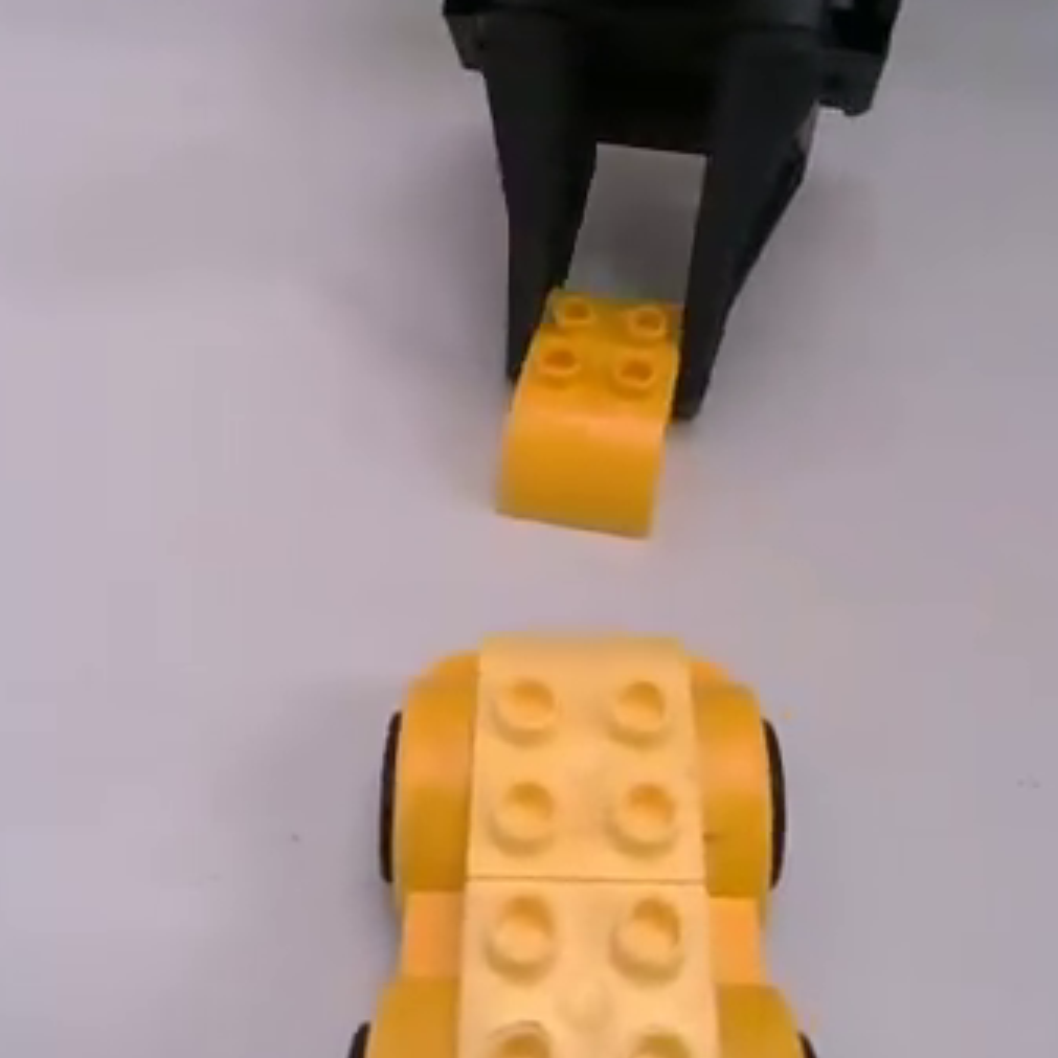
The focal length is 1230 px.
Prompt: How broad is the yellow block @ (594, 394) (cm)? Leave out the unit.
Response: 3.2

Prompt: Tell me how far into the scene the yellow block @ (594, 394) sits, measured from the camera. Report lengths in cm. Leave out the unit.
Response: 25.0

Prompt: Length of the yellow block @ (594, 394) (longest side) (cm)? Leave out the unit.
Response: 5.0

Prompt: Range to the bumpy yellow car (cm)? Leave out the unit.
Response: 17.1

